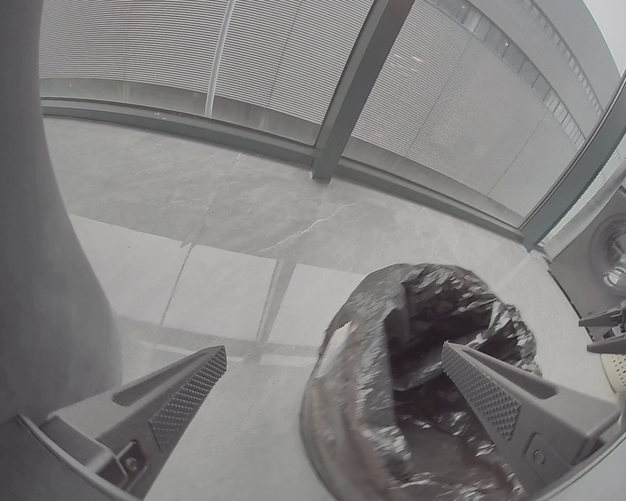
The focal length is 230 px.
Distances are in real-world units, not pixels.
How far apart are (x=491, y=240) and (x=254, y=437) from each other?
128.2cm

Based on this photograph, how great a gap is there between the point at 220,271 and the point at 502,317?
0.436 meters

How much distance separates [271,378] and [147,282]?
0.260m

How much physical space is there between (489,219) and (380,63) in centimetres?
104.5

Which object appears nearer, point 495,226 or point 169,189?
point 169,189

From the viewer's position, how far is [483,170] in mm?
895

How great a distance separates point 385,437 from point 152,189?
2.043 feet

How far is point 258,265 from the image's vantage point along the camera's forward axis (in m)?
0.453

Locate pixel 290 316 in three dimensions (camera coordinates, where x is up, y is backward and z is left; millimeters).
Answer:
(-118, -401, 41)

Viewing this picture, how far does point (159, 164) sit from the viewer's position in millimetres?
550

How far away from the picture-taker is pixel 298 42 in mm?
556

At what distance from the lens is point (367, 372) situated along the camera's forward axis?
4.80 inches

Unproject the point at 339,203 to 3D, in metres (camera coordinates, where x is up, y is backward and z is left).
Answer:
(0.149, -0.708, -0.082)

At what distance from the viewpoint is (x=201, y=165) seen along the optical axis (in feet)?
2.009

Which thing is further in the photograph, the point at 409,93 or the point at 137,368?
the point at 409,93

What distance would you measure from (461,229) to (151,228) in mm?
1139

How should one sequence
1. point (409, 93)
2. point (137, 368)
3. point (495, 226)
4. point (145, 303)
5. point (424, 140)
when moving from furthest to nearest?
point (495, 226), point (424, 140), point (409, 93), point (145, 303), point (137, 368)

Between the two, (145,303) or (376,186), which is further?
(376,186)

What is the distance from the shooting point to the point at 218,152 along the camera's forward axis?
0.689 meters

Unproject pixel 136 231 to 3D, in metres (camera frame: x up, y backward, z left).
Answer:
(0.032, -0.396, 0.356)

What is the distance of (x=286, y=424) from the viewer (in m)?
0.280

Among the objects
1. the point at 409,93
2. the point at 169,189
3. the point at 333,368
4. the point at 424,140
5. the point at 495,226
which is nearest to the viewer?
the point at 333,368

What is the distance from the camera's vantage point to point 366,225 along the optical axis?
675 millimetres
